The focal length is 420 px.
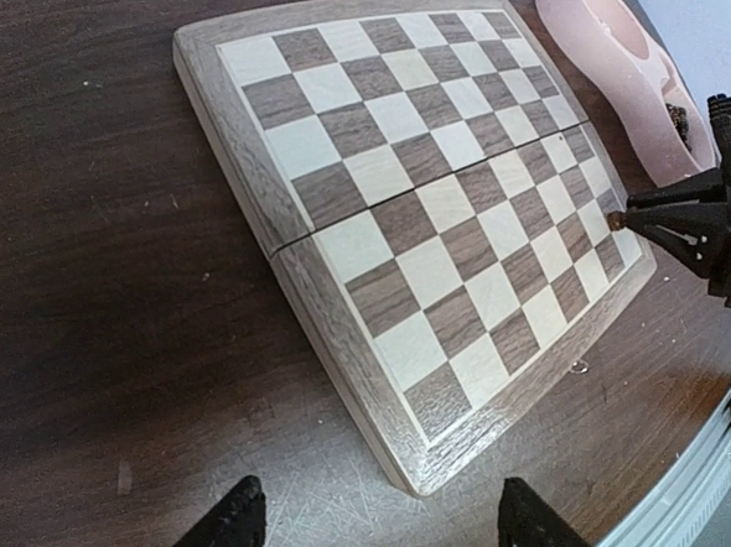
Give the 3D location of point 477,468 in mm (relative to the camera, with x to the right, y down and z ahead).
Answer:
(68, 119, 228)

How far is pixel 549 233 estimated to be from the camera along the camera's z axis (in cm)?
25.5

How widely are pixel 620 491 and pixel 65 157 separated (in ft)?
1.498

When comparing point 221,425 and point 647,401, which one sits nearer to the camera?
point 221,425

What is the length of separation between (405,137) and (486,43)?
0.132 metres

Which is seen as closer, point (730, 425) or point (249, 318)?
point (249, 318)

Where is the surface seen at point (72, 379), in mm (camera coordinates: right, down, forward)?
(-140, 49, 162)

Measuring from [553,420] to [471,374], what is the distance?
3.90 inches

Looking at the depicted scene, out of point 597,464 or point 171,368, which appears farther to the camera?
point 597,464

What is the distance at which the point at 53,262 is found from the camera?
0.168 m

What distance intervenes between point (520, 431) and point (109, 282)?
25.5 centimetres

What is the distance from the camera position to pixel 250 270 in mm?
206

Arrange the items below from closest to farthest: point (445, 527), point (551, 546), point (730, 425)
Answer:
point (551, 546) → point (445, 527) → point (730, 425)

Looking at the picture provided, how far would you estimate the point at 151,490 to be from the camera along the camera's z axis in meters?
0.164

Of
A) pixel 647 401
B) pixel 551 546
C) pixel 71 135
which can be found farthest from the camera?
pixel 647 401

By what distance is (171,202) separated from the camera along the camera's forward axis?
0.648ft

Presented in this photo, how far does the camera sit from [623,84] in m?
0.355

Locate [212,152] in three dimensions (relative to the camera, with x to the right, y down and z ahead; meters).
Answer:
(-0.083, -0.066, 0.210)

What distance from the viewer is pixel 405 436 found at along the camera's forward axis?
191mm

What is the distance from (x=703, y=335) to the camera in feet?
1.206

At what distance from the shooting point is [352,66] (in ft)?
0.743

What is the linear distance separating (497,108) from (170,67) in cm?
21.4

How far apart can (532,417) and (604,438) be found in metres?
0.087
